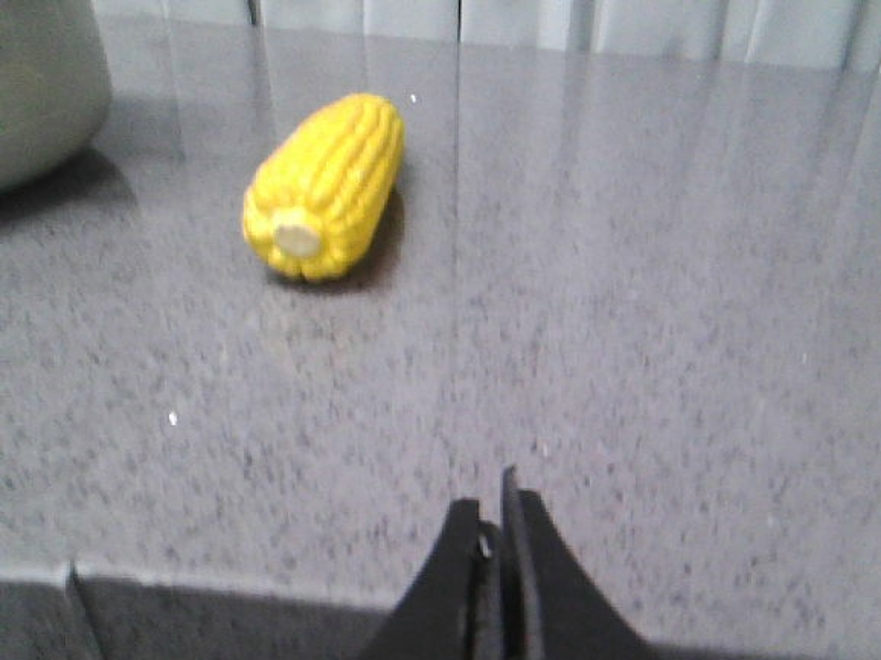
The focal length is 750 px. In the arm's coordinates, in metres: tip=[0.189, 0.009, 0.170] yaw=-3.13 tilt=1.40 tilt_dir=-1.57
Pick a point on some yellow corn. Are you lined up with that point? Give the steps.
Yellow corn: at (316, 197)
Where the gripper would land if lowered vertically: below the picture
Error right in the picture ~ -0.066 m
Error up in the picture ~ 0.187 m
Picture right, in the arm's axes = (cos(yaw), sin(yaw)) = (cos(-3.13), sin(-3.13)) = (-1.000, -0.012)
Picture up, in the arm's axes = (-sin(yaw), cos(yaw)) = (0.012, -1.000)
Move = error right * picture right + error up * picture up = -0.066 * (-1.000, -0.012) + 0.187 * (0.012, -1.000) = (0.068, -0.186) m
Goal = tip + move = (0.189, 0.009) + (0.068, -0.186) = (0.257, -0.177) m
Length of the move = sqrt(0.068**2 + (-0.186)**2) = 0.198 m
Lined up (within 0.02 m)? 0.198 >= 0.02, so no
